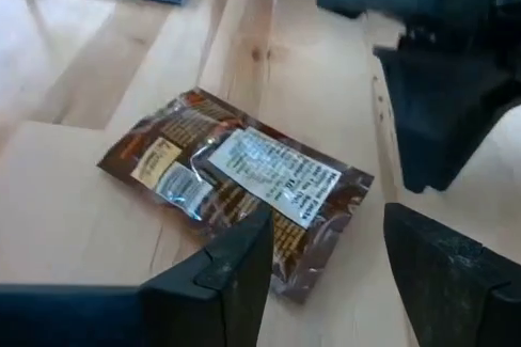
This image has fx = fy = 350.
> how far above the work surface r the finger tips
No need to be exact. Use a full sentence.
To bring its tips level with the work surface, the hand must descend 66 mm.
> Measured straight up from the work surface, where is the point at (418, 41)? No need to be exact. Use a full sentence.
Measured up from the work surface, the point at (418, 41) is at 86 mm.
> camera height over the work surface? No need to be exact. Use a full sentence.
The lens's height over the work surface is 158 mm.
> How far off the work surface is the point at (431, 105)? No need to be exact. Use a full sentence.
The point at (431, 105) is 62 mm above the work surface.
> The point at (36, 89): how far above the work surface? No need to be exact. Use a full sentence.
Measured up from the work surface, the point at (36, 89) is at 0 mm.
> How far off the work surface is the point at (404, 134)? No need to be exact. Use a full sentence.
The point at (404, 134) is 40 mm above the work surface.
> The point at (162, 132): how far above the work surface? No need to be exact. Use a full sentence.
Relative to the work surface, the height of the point at (162, 132) is 16 mm.
